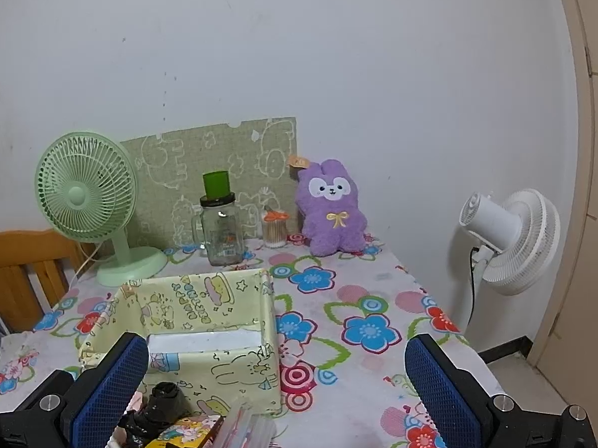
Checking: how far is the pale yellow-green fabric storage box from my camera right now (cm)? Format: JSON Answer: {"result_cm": 40.2}
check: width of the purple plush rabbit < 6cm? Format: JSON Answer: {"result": false}
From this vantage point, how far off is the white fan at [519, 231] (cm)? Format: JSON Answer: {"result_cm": 59.6}
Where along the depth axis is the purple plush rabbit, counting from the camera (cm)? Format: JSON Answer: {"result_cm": 62.3}
